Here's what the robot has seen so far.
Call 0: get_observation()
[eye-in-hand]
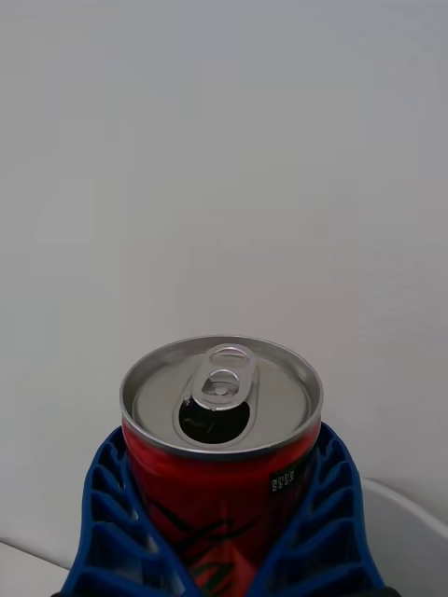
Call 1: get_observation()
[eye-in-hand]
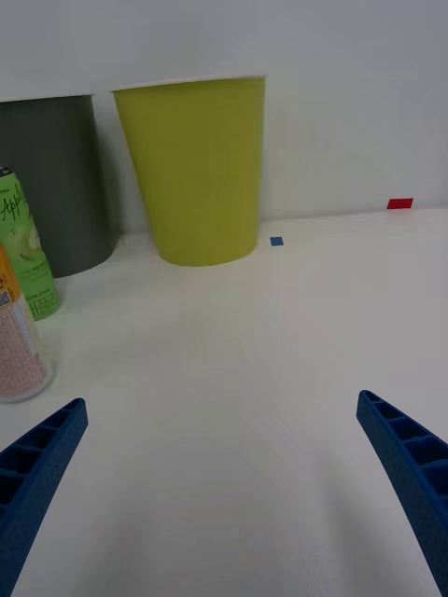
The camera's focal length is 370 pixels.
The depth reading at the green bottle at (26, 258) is 39.7 cm.
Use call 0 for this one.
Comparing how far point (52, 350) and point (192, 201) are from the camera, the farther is point (52, 350).
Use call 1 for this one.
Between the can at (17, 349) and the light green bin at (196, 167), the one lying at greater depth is the light green bin.
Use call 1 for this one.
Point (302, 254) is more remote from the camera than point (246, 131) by 7.8 cm.
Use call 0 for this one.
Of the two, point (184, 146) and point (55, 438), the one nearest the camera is point (184, 146).
